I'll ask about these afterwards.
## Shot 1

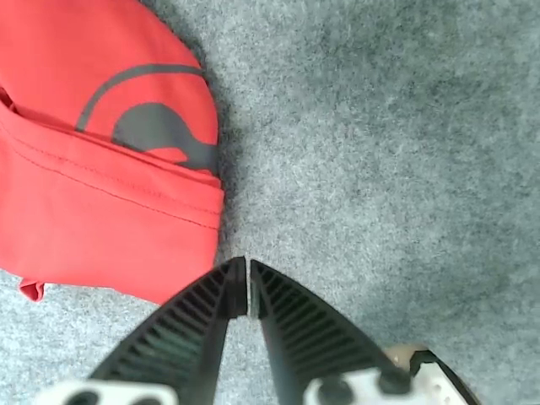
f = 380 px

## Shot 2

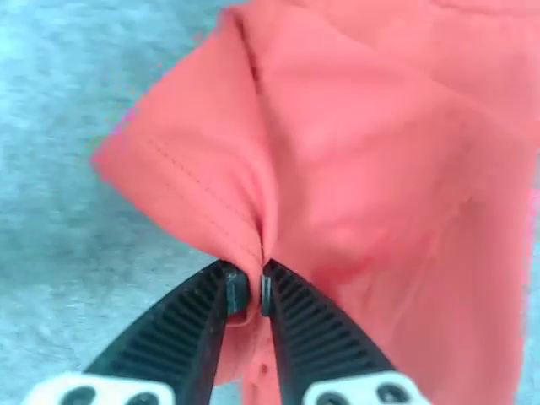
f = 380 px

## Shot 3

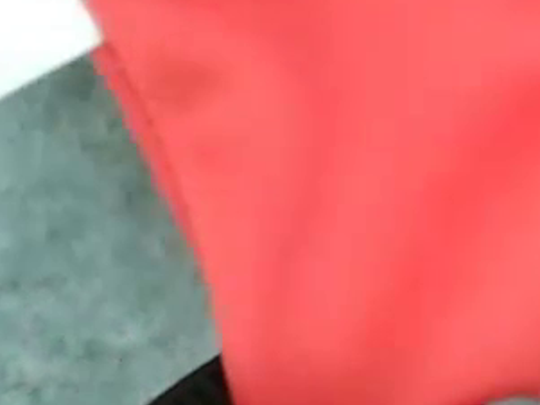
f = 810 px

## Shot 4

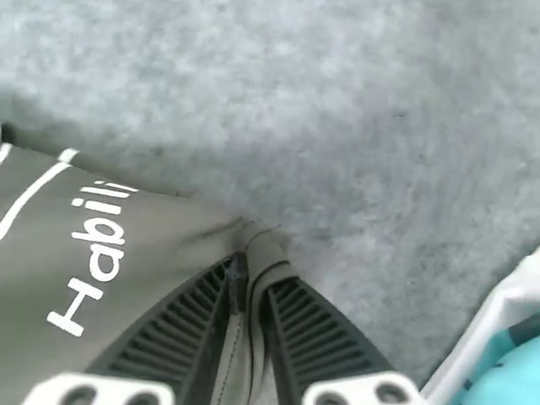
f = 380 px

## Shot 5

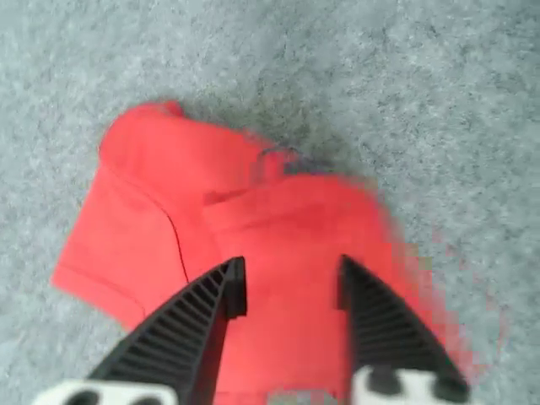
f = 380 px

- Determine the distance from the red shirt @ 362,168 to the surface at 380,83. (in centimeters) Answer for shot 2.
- About 3.3 centimetres.
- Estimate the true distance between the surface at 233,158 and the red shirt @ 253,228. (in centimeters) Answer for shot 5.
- About 5.0 centimetres.
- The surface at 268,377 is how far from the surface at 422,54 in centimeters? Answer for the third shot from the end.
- About 4.8 centimetres.
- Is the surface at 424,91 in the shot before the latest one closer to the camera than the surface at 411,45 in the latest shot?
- Yes.
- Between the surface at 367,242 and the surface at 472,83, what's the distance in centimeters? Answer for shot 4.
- About 9.4 centimetres.
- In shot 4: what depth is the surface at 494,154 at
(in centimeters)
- About 19.6 centimetres.
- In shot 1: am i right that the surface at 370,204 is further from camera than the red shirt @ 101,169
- Yes.
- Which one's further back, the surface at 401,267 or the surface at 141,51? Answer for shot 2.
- The surface at 401,267.
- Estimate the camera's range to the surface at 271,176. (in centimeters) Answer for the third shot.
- About 10.5 centimetres.
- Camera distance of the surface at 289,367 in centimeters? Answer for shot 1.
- About 8.1 centimetres.
